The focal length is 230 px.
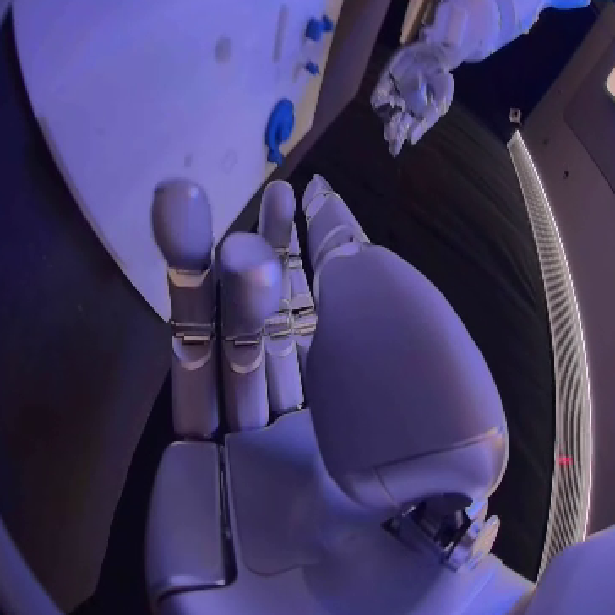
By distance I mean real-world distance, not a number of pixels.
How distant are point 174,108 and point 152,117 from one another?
0.019 m

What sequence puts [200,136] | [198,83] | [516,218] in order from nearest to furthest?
[198,83] → [200,136] → [516,218]

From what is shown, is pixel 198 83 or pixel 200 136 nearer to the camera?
pixel 198 83

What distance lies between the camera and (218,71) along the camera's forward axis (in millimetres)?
135

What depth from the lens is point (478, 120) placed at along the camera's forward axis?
69.43 inches

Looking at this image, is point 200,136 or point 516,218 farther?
point 516,218

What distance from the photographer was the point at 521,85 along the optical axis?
1.246 meters

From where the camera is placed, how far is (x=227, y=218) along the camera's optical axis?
11.17 inches

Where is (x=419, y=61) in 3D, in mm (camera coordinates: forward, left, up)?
(209, -148, 270)

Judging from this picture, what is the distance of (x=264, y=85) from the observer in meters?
0.196

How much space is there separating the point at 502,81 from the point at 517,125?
471 millimetres

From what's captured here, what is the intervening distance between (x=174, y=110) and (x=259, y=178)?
0.191 metres

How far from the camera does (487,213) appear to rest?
47.04 inches

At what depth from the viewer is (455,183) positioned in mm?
1217

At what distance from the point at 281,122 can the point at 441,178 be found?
4.548 feet

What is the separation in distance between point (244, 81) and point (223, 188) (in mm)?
100

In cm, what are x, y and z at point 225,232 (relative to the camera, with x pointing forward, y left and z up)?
(29.5, 11.4, 7.9)

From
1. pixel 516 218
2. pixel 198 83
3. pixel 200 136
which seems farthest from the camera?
pixel 516 218

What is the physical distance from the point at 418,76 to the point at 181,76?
0.965ft

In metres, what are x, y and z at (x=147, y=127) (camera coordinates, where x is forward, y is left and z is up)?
(0.113, 0.111, 0.090)

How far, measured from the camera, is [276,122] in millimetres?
252

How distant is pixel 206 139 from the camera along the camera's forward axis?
0.561ft
